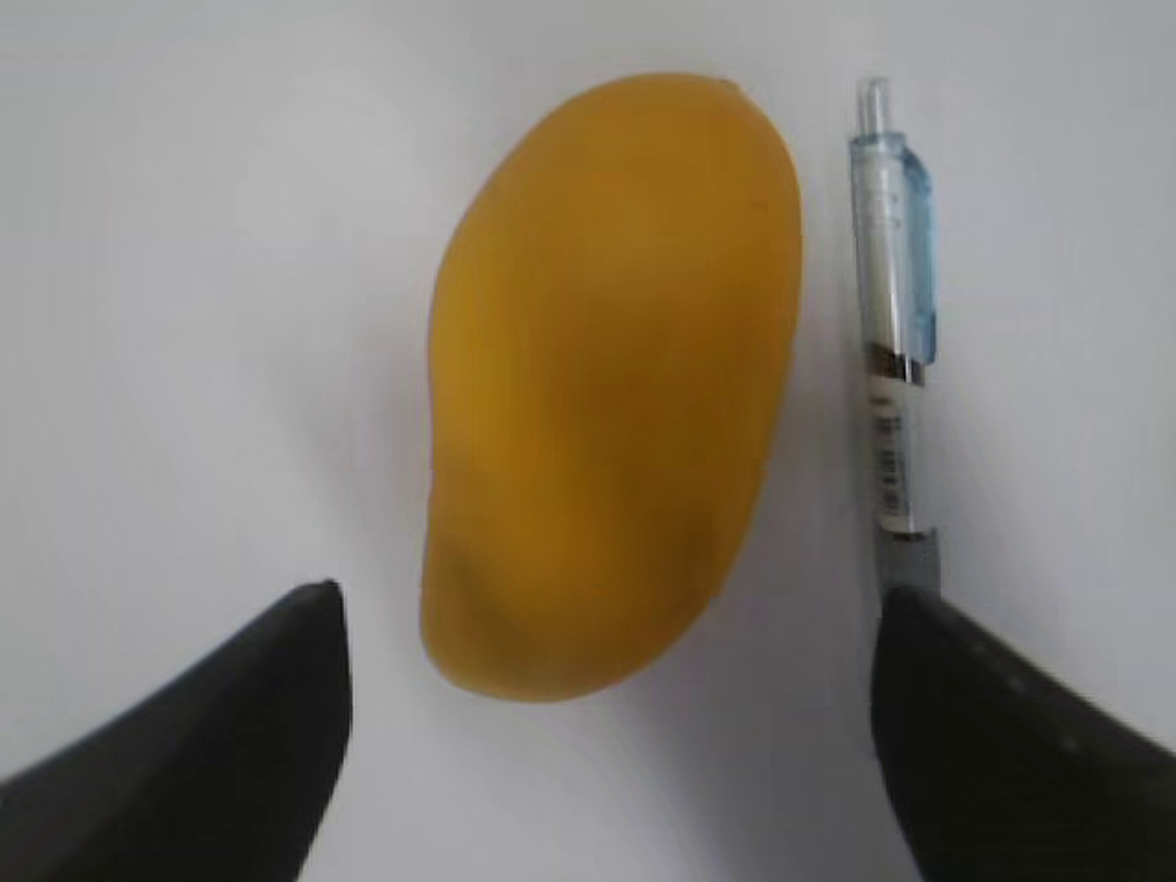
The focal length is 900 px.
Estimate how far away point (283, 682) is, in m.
0.099
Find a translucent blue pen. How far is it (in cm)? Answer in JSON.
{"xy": [892, 182], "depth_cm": 18.3}
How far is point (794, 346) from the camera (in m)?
0.196
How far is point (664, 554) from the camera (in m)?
0.155
